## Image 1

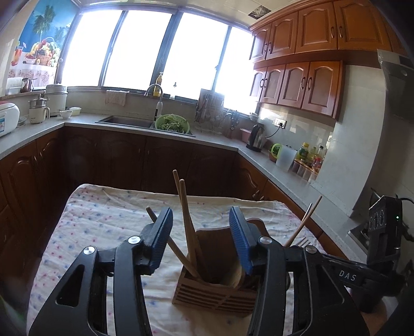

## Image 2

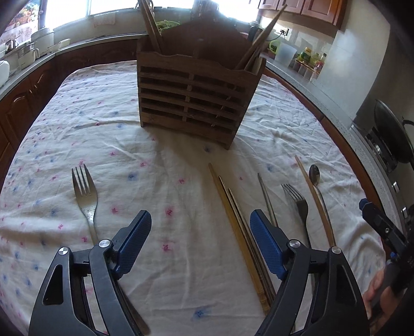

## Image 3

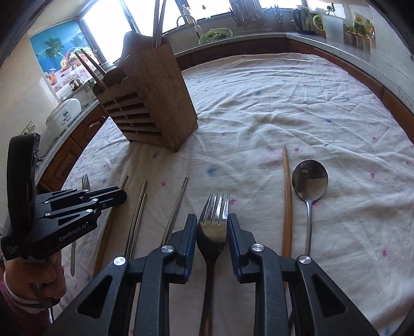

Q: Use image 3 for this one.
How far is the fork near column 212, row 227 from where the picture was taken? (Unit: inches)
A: The camera depth at the fork near column 212, row 227 is 4.4 inches.
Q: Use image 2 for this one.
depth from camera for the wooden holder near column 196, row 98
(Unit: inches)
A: The distance from the camera to the wooden holder near column 196, row 98 is 7.3 inches.
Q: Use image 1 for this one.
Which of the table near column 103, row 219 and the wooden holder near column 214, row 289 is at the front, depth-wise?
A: Comparing the table near column 103, row 219 and the wooden holder near column 214, row 289, the smaller distance from the camera belongs to the wooden holder.
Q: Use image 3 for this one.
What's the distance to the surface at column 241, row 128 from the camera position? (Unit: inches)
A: In camera coordinates, the surface at column 241, row 128 has a depth of 7.8 inches.
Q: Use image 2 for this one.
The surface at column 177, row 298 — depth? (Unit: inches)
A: The depth of the surface at column 177, row 298 is 4.2 inches.
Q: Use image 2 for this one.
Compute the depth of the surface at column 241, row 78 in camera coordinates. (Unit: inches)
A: The camera is separated from the surface at column 241, row 78 by 5.9 inches.
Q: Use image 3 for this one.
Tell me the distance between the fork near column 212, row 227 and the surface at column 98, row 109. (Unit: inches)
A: Straight-line distance, the fork near column 212, row 227 to the surface at column 98, row 109: 52.2 inches.
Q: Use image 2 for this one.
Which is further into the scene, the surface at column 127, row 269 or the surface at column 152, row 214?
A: Between the surface at column 127, row 269 and the surface at column 152, row 214, the object deeper in the scene is the surface at column 152, row 214.
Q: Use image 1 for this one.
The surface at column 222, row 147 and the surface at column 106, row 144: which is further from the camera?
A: Comparing the surface at column 222, row 147 with the surface at column 106, row 144, the object at greater depth is the surface at column 222, row 147.
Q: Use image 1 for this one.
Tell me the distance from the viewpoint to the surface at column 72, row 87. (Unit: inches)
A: In camera coordinates, the surface at column 72, row 87 has a depth of 48.5 inches.
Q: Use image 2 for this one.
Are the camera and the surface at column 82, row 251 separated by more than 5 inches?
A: no
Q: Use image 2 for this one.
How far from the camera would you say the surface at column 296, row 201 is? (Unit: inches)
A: From the lens, the surface at column 296, row 201 is about 7.7 inches away.
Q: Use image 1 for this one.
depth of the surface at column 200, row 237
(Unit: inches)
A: The depth of the surface at column 200, row 237 is 8.2 inches.
